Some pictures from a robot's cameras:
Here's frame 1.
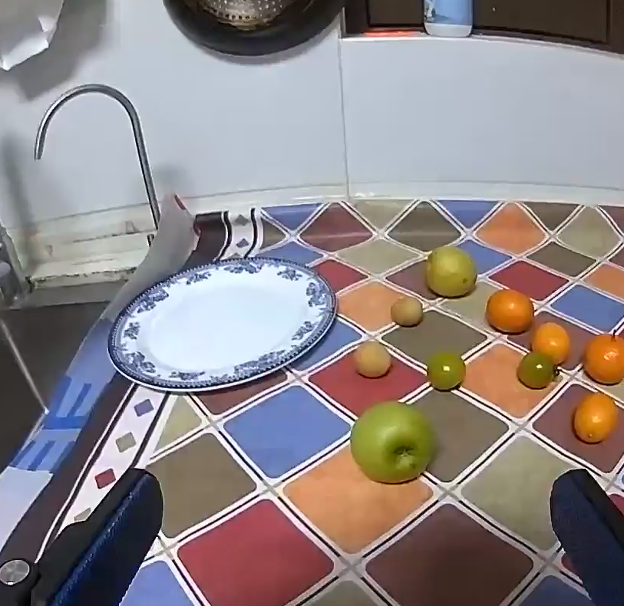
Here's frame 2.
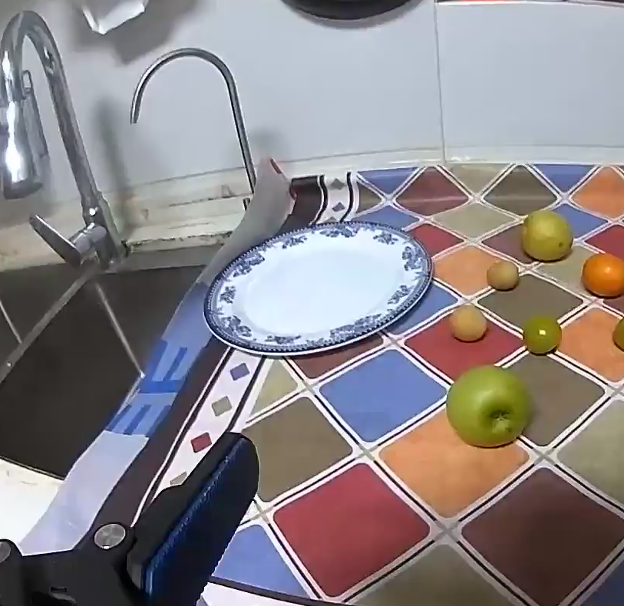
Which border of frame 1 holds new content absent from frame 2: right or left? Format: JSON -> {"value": "right"}
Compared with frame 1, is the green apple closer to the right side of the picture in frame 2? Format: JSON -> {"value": "yes"}
